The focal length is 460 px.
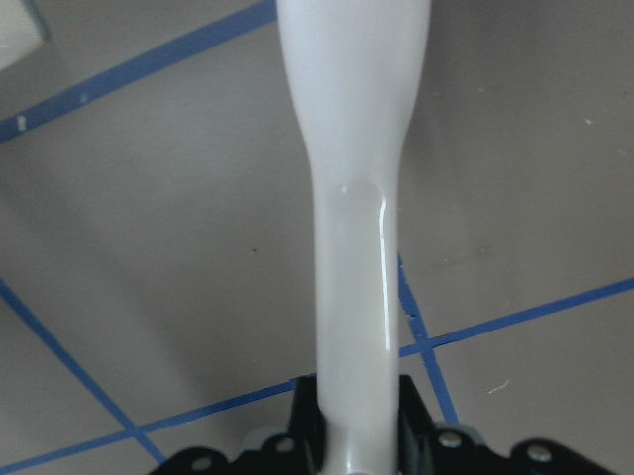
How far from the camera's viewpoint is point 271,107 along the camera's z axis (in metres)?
0.232

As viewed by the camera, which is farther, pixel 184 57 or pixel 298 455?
pixel 184 57

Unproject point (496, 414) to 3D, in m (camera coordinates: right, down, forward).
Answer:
(0.143, 0.140, 0.368)

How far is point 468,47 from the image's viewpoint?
222 mm

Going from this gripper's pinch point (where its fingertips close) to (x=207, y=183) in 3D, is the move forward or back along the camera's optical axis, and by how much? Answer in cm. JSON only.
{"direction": "forward", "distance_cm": 9.1}

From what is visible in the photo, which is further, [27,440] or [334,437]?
[27,440]

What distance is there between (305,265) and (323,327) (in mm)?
165

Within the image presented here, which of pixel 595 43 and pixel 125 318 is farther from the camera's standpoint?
pixel 125 318

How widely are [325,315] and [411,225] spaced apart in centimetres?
16.6

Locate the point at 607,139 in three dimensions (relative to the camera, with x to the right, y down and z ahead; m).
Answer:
(0.158, -0.055, 0.250)

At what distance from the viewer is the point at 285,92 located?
229 millimetres

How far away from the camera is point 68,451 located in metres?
0.366

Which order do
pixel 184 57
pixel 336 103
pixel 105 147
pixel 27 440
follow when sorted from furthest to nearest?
pixel 27 440 → pixel 105 147 → pixel 184 57 → pixel 336 103

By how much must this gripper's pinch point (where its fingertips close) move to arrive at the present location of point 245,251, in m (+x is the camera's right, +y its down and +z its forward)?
(-0.056, -0.050, 0.115)

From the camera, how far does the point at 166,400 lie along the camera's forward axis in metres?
0.340

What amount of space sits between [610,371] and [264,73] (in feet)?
1.092

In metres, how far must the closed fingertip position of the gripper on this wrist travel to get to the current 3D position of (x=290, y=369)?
0.176

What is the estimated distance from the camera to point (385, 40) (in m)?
0.103

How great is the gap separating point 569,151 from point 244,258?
0.637 feet

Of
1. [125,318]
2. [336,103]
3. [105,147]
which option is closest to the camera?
[336,103]

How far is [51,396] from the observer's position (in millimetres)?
332

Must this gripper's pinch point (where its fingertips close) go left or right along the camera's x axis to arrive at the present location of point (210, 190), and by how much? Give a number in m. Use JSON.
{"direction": "left", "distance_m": 0.072}

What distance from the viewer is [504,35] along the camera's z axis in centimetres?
22.0

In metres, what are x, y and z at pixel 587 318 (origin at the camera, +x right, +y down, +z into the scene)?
(0.187, 0.055, 0.318)

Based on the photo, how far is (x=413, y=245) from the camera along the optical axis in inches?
11.00

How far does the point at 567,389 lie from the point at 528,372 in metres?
0.042

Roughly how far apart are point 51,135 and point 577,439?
451mm
